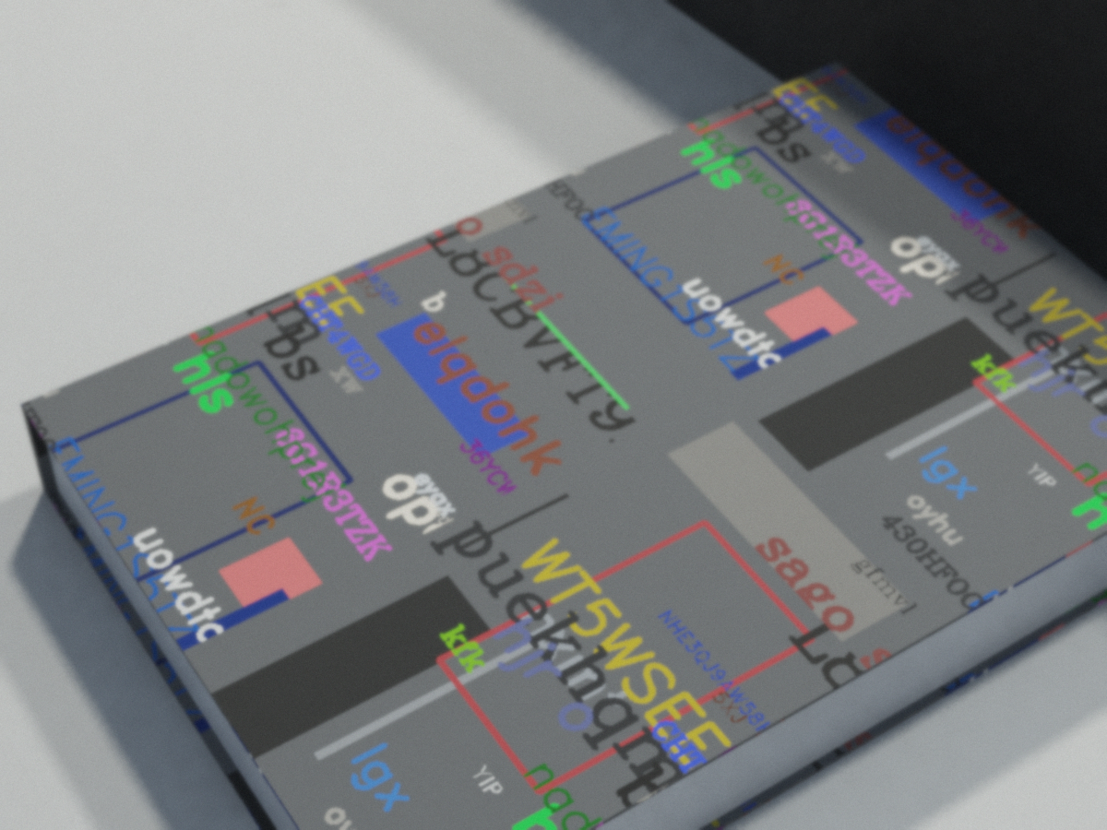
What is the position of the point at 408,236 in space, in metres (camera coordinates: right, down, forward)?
(-0.028, -0.035, 0.385)

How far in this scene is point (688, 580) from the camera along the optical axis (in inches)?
11.78

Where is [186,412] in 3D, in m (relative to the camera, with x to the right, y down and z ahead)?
(-0.060, 0.000, 0.321)

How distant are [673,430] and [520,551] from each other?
3.5 cm

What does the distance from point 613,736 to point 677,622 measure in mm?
22

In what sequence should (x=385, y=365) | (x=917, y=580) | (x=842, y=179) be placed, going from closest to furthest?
(x=917, y=580)
(x=385, y=365)
(x=842, y=179)

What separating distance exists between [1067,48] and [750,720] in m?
0.14

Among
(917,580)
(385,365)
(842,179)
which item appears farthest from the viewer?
(842,179)

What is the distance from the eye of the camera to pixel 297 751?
0.910 ft

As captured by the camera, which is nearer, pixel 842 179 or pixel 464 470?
pixel 464 470

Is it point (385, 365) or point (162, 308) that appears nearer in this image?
point (385, 365)

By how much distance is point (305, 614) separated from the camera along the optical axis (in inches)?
11.57

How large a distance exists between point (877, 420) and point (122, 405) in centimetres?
12.3

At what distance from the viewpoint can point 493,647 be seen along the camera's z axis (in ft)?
0.95

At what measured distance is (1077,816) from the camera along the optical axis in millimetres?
298

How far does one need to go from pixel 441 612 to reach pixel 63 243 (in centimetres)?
13.3

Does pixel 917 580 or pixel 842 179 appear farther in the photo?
pixel 842 179

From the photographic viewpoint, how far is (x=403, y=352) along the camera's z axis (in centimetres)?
33.1

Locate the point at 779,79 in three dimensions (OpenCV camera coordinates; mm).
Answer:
(48, -71, 420)

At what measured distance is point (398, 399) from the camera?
0.32m

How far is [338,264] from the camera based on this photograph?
37.9 centimetres

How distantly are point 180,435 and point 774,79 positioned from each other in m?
0.17

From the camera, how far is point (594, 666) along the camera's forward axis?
28.8cm
